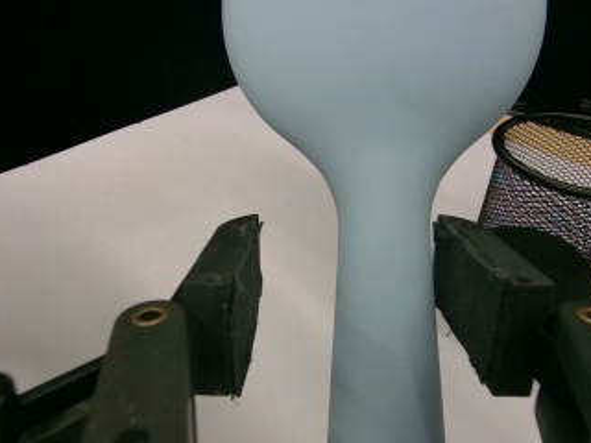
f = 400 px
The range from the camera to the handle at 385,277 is 81 mm.
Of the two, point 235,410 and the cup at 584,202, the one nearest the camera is the cup at 584,202.
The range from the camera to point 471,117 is 77 mm.
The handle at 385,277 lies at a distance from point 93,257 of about 286 mm.
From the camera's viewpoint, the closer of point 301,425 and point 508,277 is point 508,277.
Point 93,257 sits 310 mm from the camera.
